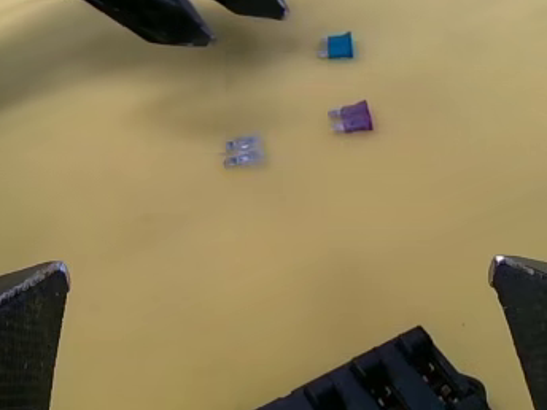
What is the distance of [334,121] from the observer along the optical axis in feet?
1.004

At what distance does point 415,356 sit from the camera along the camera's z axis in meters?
0.178

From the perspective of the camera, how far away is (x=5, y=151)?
11.91 inches

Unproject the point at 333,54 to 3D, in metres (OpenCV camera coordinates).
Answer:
(0.032, -0.081, 0.343)

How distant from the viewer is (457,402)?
0.545 ft

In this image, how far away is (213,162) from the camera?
28.8 cm

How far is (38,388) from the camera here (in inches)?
3.41

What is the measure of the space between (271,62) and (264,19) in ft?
0.152

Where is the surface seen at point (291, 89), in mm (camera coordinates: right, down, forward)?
(9, -60, 325)

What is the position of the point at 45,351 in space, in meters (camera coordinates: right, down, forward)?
(-0.034, 0.022, 0.089)

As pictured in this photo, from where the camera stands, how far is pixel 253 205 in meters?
0.268

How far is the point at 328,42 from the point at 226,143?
0.315 ft

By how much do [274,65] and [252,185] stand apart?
93 mm

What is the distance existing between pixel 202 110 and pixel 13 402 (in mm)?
251

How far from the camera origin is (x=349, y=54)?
34.3 centimetres

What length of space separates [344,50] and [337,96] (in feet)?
0.125

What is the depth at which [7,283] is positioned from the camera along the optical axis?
82 mm
